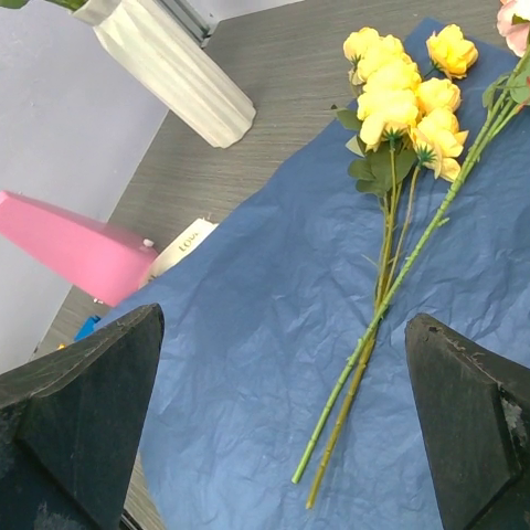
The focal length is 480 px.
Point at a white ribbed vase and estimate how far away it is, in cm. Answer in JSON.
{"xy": [140, 33], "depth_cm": 52.1}
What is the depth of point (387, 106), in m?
0.434
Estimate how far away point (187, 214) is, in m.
0.652
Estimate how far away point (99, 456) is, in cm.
10.3
